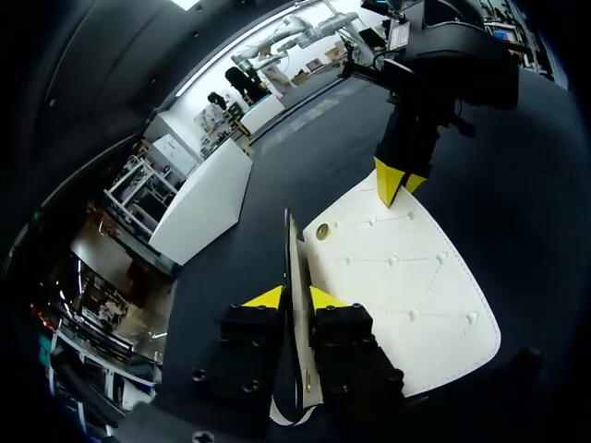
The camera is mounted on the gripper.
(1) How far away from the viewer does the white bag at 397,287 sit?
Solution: 12.8 centimetres
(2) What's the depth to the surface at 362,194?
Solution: 20.2 centimetres
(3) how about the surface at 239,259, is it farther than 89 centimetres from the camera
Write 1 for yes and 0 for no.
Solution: 0
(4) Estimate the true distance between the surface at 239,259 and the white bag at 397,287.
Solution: 31.1 centimetres
